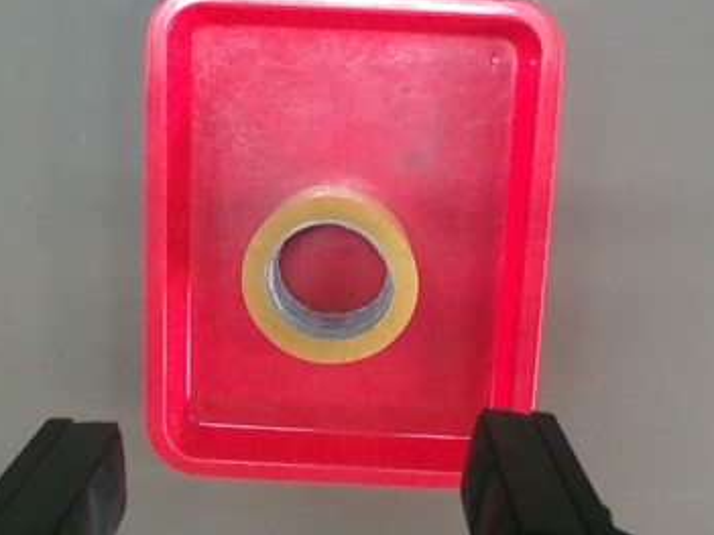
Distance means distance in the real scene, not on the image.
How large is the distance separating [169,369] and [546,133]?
302 millimetres

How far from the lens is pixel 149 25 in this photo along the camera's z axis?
1.611 ft

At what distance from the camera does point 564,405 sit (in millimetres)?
579

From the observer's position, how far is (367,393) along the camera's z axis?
57.8 centimetres

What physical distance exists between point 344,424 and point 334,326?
0.275 ft

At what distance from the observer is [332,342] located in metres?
0.522

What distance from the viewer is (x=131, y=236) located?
555 millimetres

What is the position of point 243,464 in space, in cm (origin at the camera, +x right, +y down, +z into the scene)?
(-7.9, 13.6, 56.2)

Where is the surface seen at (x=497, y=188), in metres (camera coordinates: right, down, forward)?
(0.096, -0.055, 0.539)

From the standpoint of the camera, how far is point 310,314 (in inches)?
21.80

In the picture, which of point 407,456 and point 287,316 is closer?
point 287,316

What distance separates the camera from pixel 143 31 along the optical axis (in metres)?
0.519

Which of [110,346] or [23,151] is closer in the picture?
[23,151]

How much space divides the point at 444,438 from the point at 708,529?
0.209 metres

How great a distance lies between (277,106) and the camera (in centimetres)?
52.8

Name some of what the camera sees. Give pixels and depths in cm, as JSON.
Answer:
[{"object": "tape", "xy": [330, 342], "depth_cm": 52.2}]

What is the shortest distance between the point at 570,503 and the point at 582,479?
0.011 metres

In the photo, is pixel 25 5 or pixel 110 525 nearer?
pixel 110 525
